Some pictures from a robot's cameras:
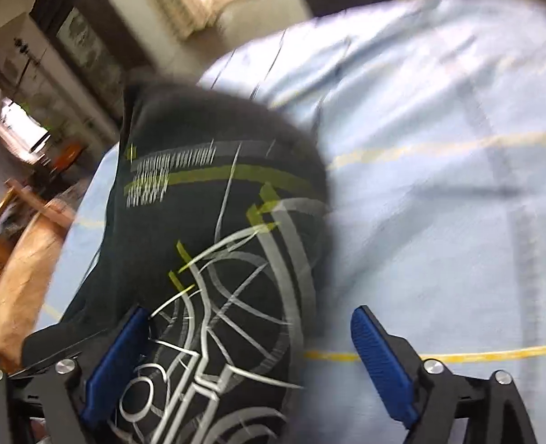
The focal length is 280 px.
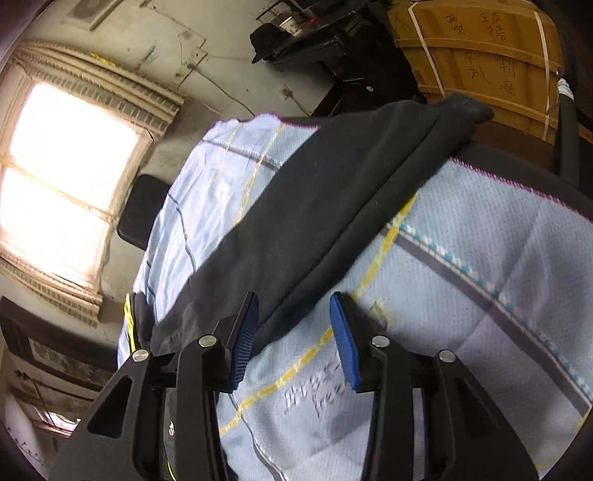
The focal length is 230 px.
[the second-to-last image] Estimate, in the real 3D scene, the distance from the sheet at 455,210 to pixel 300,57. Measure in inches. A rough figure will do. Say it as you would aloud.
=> Eighteen inches
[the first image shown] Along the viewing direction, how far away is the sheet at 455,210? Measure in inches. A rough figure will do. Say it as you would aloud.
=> Six inches
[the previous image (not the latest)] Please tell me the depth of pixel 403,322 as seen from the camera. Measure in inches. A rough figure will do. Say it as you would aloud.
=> Five inches
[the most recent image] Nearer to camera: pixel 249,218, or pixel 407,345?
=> Pixel 407,345
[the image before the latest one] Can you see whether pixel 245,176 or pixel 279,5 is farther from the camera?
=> Pixel 279,5
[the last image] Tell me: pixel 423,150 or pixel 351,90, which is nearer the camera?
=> Pixel 423,150
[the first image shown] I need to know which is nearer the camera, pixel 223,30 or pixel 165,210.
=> Pixel 165,210
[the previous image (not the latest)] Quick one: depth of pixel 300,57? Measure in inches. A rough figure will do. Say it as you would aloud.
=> Nineteen inches
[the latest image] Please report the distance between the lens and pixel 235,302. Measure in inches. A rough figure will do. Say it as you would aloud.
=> Seven inches
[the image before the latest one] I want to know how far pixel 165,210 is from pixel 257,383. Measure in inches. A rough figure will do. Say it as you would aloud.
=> Three inches
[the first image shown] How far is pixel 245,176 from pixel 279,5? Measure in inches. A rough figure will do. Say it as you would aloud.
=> Fifty-eight inches
